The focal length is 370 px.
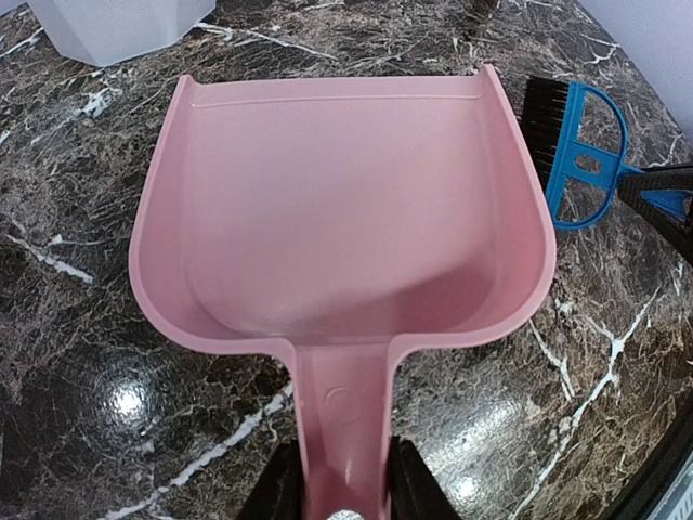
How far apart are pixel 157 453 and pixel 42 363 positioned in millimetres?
89

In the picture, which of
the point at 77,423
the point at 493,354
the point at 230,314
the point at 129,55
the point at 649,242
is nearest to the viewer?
the point at 230,314

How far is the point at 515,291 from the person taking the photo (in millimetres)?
112

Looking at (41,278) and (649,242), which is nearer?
(41,278)

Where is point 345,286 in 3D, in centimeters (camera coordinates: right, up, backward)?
(0.3, -0.9, -13.7)

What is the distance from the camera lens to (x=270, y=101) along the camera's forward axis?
0.501 ft

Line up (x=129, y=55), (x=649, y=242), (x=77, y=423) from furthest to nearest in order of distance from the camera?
1. (x=649, y=242)
2. (x=129, y=55)
3. (x=77, y=423)

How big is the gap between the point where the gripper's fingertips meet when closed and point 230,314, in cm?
6.9

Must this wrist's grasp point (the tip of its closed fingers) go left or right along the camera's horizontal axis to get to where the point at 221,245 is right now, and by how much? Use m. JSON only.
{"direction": "left", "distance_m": 0.047}

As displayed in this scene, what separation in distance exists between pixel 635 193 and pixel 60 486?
0.401m

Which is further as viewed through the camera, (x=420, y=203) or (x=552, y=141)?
(x=552, y=141)

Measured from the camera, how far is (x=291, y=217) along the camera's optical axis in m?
0.143

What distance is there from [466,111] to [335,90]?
0.059 metres

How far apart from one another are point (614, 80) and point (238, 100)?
1.616 ft

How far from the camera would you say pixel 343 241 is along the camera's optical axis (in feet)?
0.460

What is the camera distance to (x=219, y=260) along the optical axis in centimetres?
13.8

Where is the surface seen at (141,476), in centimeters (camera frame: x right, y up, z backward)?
(-10.8, -11.8, -16.1)

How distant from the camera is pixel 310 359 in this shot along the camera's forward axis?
0.088m

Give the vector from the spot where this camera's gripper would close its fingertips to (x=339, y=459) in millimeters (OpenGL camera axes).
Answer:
(-2, 4, 8)

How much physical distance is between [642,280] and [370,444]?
325 mm

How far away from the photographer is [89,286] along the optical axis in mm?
187

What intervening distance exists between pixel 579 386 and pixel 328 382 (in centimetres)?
22.9

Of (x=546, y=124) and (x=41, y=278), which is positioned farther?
(x=546, y=124)

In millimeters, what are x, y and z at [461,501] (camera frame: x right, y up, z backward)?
(76, -145, -185)

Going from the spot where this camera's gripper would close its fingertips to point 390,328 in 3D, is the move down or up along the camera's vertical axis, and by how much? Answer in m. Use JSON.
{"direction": "up", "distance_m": 0.029}

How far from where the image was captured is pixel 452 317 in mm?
131

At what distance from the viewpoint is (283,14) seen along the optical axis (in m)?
0.279
